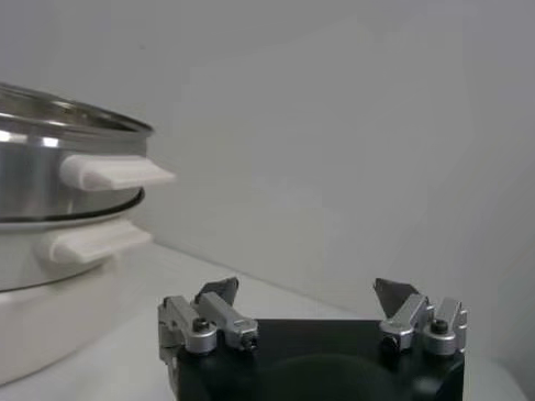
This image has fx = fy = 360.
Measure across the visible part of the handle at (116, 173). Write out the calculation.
True span ≈ 9.3 cm
Opposite edges: (60, 173), (170, 173)
Span in pixels = 170 - 60 = 110 px
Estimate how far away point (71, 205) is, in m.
0.279
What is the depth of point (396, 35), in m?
0.523
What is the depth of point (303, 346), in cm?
14.8
